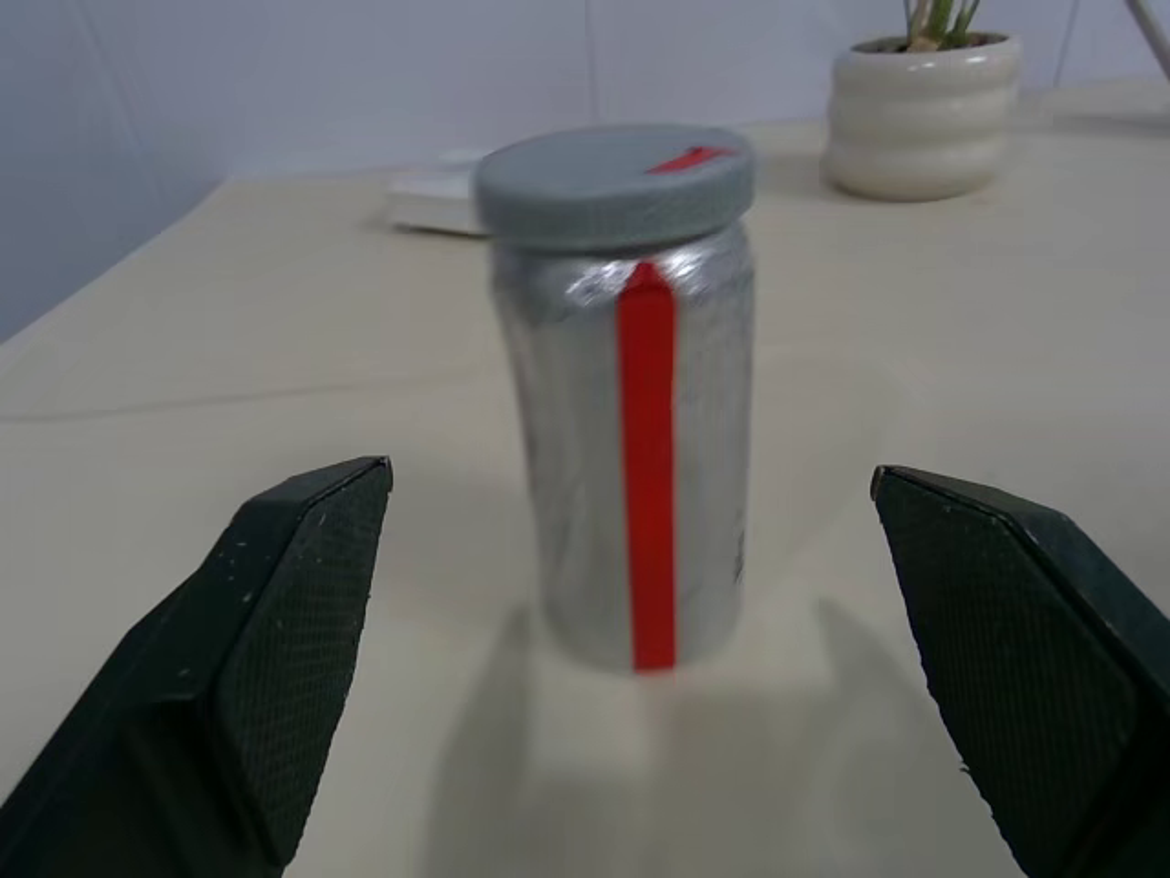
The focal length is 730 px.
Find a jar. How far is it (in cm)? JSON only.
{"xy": [631, 476], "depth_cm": 13.5}
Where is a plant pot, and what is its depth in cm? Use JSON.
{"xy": [918, 114], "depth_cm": 41.8}
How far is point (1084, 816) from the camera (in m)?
0.06
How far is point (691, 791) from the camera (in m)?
0.14
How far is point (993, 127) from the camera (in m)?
0.41
